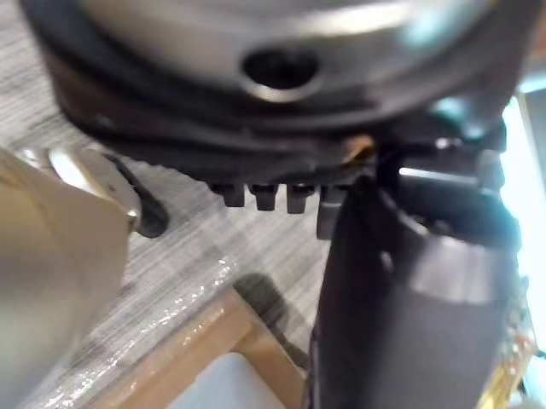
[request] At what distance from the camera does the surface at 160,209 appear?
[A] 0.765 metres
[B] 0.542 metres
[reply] [B]
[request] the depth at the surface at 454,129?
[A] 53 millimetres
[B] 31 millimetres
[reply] [A]
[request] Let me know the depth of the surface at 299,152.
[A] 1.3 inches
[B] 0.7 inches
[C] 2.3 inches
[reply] [C]
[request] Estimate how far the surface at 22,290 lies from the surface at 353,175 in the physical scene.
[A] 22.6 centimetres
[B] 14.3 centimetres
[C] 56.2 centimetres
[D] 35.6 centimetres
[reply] [B]
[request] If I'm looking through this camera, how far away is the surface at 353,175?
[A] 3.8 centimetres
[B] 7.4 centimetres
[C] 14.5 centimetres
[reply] [B]
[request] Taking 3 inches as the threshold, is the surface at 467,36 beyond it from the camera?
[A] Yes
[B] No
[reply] [B]
